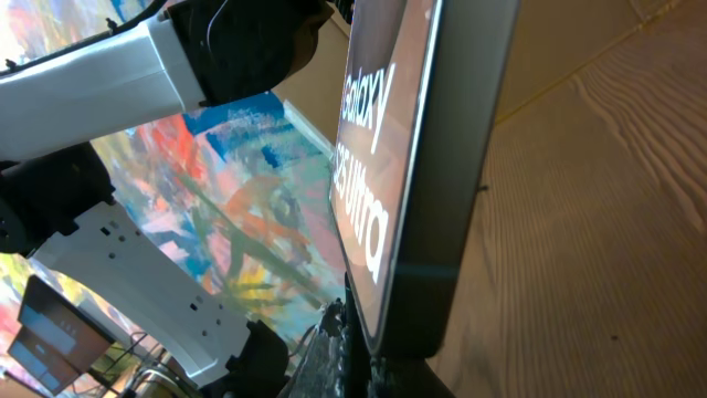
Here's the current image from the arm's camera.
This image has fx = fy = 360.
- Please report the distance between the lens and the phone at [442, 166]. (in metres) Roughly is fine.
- about 0.04 metres
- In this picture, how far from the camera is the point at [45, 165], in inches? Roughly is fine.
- about 12 inches
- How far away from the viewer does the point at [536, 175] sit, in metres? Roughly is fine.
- about 0.51 metres
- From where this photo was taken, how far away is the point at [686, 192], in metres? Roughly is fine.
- about 0.32 metres
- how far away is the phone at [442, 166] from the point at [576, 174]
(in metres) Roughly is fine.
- about 0.50 metres
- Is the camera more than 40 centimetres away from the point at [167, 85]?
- nope
